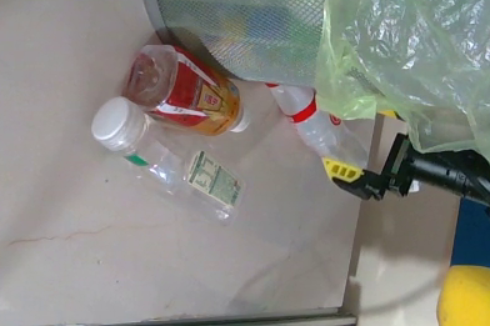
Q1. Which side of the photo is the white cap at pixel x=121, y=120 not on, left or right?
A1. right

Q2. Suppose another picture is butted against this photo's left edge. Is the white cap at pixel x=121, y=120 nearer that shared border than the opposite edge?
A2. yes

